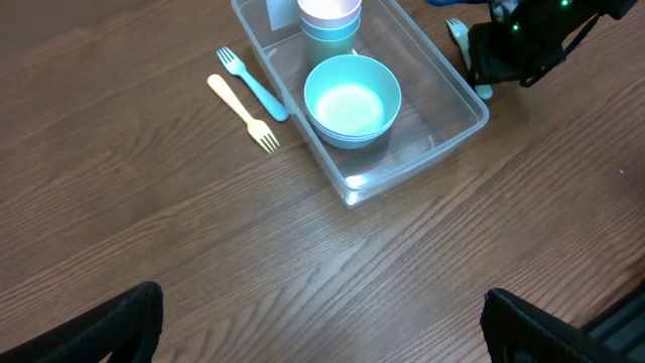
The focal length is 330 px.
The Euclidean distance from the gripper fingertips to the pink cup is 36.3 cm.
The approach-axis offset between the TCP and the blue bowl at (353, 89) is 39.6 cm.
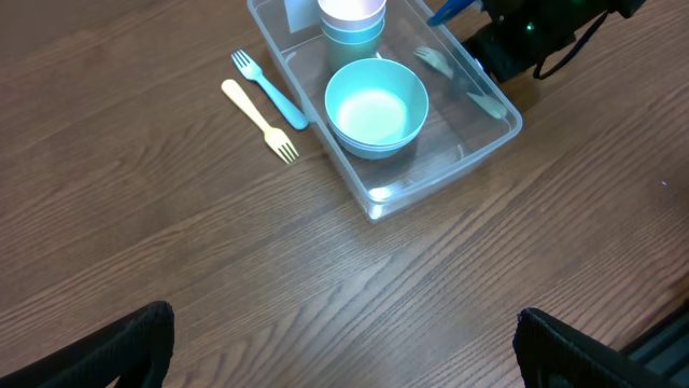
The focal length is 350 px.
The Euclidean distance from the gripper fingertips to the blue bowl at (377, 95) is 39.7 cm.
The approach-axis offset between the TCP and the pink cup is 35.4 cm.
